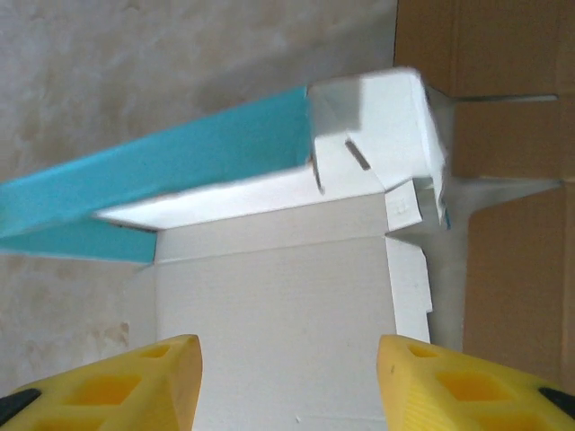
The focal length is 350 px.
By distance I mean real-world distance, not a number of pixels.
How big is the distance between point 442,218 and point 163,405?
0.605ft

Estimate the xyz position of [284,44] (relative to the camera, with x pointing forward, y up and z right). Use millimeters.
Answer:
(267, 133, -3)

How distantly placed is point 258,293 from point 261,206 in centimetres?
6.2

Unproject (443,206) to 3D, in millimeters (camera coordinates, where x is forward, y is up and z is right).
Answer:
(206, 8, 91)

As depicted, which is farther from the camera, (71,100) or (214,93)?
(71,100)

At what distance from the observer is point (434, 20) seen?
0.723 feet

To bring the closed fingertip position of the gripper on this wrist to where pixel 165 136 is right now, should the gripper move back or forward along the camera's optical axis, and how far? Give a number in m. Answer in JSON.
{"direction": "forward", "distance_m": 0.036}

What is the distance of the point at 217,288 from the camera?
0.27 meters

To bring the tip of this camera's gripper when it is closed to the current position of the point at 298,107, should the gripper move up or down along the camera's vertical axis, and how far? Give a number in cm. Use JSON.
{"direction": "up", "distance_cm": 7.0}

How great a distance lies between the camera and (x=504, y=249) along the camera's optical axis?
18.8 centimetres

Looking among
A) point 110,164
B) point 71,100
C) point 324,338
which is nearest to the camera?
point 110,164

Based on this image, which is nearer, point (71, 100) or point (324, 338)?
point (324, 338)

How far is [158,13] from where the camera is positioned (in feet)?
1.08

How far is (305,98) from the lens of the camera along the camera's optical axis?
108 millimetres

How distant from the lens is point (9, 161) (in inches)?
15.93

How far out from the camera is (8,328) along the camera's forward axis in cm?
36.8

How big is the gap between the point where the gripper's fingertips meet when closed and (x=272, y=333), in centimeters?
15.6

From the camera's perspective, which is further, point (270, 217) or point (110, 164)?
point (270, 217)

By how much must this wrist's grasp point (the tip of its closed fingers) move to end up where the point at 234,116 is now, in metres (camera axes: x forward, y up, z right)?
(0.024, 0.070, -0.018)

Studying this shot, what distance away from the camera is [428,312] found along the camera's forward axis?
0.670 ft

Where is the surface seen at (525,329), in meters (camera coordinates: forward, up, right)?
(0.180, -0.057, 0.122)

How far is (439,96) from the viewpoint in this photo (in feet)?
0.71

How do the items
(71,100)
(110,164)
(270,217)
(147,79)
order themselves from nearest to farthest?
1. (110,164)
2. (270,217)
3. (147,79)
4. (71,100)

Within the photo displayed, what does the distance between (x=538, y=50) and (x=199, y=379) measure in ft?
0.77

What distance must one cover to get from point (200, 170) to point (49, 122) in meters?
0.36

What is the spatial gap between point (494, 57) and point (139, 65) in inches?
11.57

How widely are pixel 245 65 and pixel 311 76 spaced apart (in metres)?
0.06
